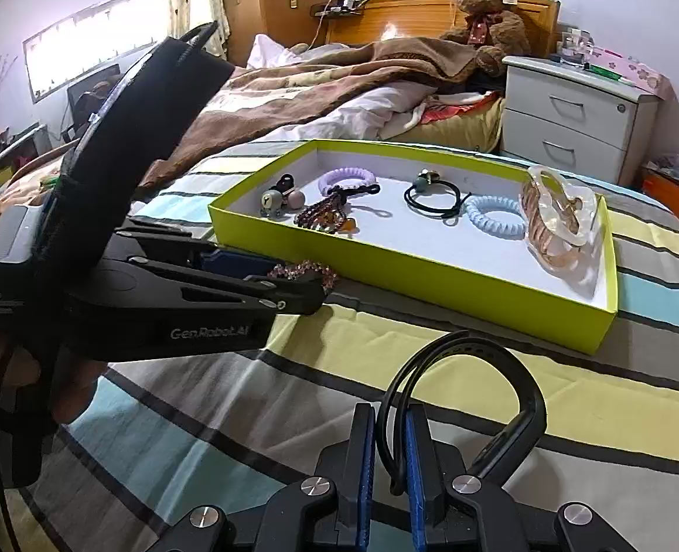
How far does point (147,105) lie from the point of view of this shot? About 8.8 centimeters
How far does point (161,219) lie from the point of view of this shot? About 33.5 centimeters
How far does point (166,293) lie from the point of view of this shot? About 11.0 centimeters
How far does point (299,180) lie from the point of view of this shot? About 34.2 centimeters
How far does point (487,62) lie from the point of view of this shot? About 89.1 centimeters
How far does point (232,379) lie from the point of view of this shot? About 17.7 centimeters
